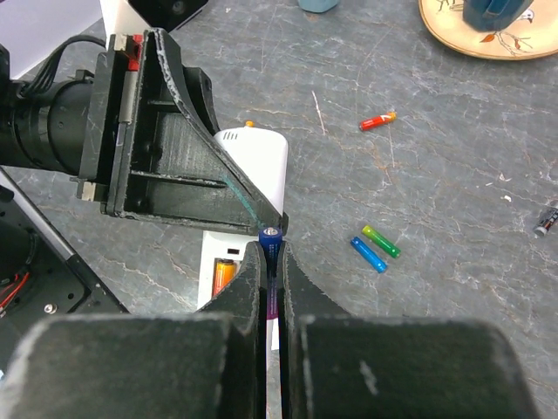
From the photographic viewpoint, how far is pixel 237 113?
0.43 metres

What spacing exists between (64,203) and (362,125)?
1.189ft

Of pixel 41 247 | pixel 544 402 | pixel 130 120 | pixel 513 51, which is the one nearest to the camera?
pixel 130 120

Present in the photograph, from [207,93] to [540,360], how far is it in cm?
35.9

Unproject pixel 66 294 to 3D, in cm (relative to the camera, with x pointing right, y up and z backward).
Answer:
(-21.5, -8.6, -34.4)

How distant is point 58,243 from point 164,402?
0.42 metres

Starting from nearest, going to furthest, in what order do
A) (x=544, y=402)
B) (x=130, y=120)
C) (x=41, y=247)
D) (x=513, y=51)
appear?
1. (x=130, y=120)
2. (x=544, y=402)
3. (x=41, y=247)
4. (x=513, y=51)

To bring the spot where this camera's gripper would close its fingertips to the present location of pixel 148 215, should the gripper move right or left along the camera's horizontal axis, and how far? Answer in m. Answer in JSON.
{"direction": "left", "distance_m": 0.064}

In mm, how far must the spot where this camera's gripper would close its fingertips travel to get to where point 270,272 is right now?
40

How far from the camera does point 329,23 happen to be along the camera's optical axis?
1.575 feet

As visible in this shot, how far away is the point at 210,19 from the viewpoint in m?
0.50

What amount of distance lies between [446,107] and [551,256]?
7.78 inches

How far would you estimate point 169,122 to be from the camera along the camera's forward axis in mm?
185

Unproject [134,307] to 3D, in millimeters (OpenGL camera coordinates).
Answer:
(-145, -99, -345)

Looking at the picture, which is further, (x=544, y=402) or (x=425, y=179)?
(x=425, y=179)

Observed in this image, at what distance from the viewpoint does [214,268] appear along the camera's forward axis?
0.19 m

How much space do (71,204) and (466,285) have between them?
0.44 metres

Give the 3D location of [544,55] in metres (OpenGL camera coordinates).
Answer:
(0.321, 0.186, -0.406)

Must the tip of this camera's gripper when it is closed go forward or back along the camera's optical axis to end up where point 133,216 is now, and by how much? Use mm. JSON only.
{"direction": "forward", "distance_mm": 22}

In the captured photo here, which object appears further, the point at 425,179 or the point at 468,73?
the point at 468,73

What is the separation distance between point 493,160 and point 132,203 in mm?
381

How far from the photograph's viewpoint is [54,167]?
0.21m

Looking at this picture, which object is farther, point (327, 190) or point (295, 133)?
point (295, 133)

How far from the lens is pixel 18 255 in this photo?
342mm

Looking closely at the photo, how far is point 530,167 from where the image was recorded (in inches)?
14.69

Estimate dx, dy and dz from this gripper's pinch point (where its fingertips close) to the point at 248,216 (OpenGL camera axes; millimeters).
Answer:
(-12, 15, -27)

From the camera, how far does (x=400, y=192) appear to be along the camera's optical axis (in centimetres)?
37.3
